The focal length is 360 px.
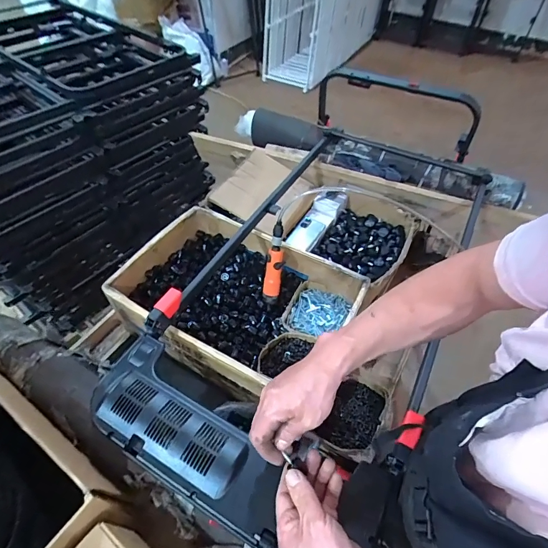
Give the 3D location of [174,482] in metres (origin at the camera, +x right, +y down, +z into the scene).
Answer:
(-0.143, 0.301, 0.517)

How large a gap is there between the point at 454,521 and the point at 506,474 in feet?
0.317

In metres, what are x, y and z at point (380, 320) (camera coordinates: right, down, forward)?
(0.136, 0.059, 0.458)

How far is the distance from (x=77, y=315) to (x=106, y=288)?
1105 mm

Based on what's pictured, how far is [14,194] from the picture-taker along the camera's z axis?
3.908ft

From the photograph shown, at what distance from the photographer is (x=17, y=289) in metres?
1.369

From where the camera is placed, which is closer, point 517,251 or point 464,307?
point 517,251

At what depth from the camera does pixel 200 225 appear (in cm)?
104.6

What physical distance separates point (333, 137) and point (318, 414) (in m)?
0.974

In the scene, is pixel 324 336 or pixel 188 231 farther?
pixel 188 231

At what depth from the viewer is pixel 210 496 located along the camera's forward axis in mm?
502

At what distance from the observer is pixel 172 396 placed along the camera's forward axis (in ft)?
1.930

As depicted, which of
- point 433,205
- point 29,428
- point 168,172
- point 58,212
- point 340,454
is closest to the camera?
point 29,428

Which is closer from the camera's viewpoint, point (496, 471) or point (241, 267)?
point (496, 471)

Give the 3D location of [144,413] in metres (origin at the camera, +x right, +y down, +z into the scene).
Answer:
(-0.206, 0.223, 0.571)

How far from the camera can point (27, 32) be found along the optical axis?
6.300 ft

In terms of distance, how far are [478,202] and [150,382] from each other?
35.68 inches

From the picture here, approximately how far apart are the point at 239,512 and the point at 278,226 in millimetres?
560

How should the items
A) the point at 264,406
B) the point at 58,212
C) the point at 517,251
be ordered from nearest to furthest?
1. the point at 517,251
2. the point at 264,406
3. the point at 58,212

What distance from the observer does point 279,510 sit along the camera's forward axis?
441mm

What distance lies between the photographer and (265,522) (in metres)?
0.485

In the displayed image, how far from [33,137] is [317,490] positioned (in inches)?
52.58

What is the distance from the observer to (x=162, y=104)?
1687mm
